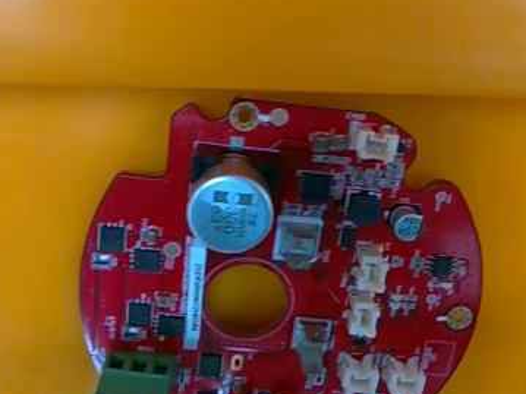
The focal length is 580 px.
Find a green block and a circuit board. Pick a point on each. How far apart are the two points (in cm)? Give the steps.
Green block: at (125, 387), depth ≈ 12.3 cm
Circuit board: at (380, 299), depth ≈ 13.1 cm
Difference across the image ≈ 5.9 cm
Depth difference = 13.1 − 12.3 = 0.8 cm
Distance = √(difference across the image² + depth difference²) = √(5.9² + 0.8²) = 6.0 cm
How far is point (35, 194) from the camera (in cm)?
12.0
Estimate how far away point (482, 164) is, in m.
0.139
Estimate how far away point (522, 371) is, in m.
0.163
